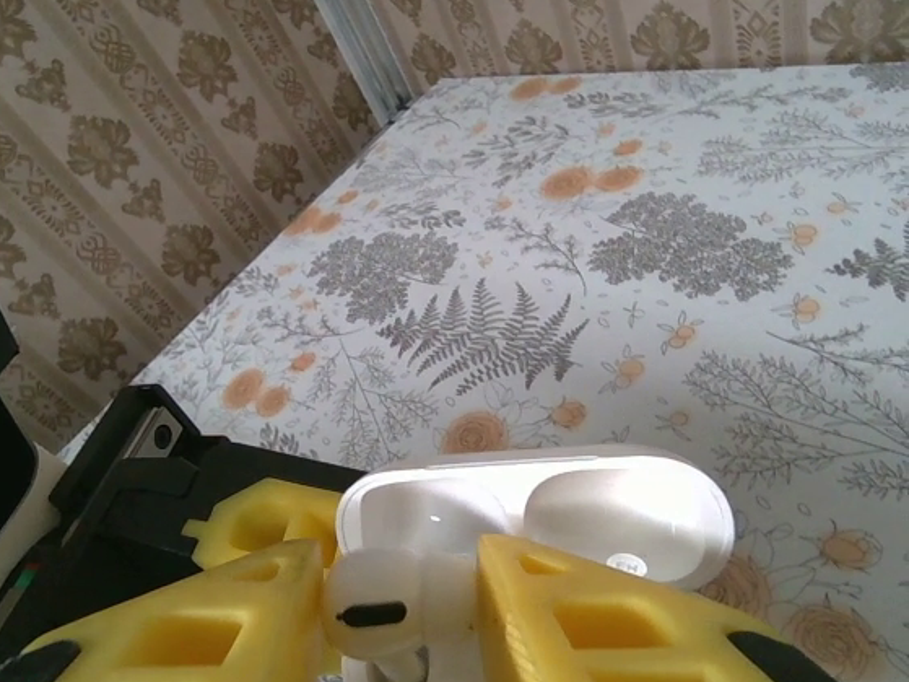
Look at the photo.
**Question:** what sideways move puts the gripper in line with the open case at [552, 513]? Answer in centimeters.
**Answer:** Just about 2.3 centimeters to the right.

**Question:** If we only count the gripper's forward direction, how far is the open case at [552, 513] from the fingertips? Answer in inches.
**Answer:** Close to 0.2 inches.

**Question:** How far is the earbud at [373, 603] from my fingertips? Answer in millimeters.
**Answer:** About 12 millimeters from the earbud at [373, 603].

